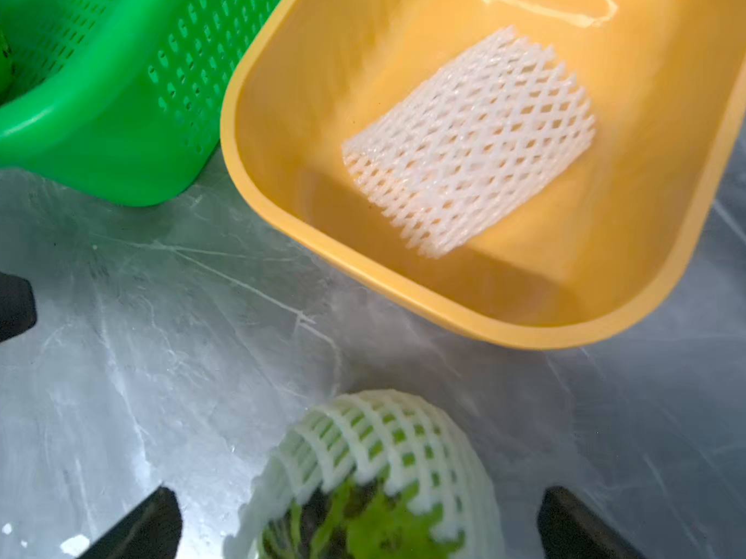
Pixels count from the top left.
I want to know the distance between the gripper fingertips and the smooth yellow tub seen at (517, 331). About 6.5 centimetres from the smooth yellow tub seen at (517, 331).
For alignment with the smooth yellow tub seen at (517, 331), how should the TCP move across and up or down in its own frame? In the end effector's frame, pointing the fingers straight at the smooth yellow tub seen at (517, 331) calls for a shift of 4.8 centimetres right and 3.3 centimetres up.
